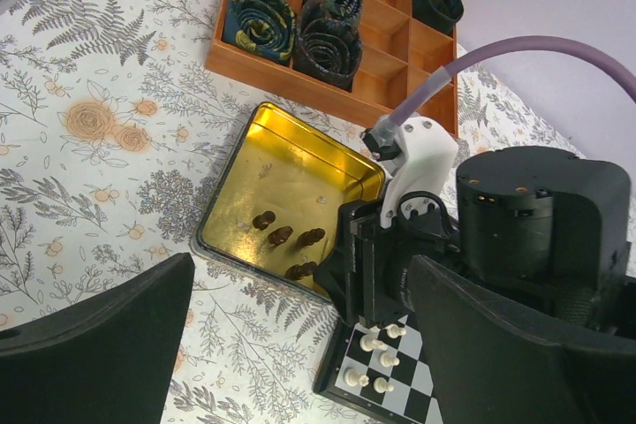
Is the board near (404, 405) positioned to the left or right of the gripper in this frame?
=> Should be right.
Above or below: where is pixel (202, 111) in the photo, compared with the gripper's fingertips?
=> Pixel (202, 111) appears above the gripper's fingertips in the photo.
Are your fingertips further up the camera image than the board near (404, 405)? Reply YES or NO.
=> YES.
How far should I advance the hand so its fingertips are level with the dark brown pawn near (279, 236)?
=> Roughly 6.3 in ahead of the tips.
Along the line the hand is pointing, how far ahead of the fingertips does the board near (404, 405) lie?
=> About 1.2 in along the axis.
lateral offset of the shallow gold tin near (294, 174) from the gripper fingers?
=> Something like 0.6 in to the left.
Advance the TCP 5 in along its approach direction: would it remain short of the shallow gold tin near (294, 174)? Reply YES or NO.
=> YES.
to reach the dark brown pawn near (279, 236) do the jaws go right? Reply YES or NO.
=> NO.
